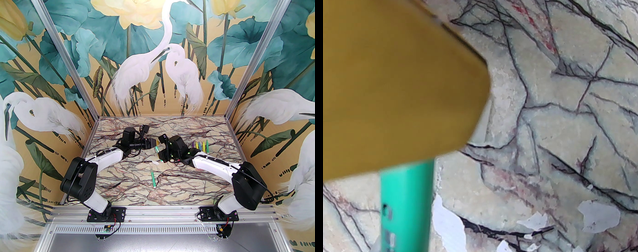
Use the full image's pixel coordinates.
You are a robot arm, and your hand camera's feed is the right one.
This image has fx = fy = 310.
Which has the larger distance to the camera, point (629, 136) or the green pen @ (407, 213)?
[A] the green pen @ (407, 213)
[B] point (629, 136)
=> [B] point (629, 136)
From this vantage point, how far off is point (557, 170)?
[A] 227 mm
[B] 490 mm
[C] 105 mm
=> [A] 227 mm
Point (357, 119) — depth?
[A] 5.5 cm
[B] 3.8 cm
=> [B] 3.8 cm
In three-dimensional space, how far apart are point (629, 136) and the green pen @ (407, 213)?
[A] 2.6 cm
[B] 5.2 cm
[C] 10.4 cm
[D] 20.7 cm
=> [D] 20.7 cm
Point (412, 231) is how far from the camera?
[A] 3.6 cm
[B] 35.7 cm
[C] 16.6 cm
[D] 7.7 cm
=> [D] 7.7 cm
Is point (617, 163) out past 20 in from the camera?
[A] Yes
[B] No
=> [B] No
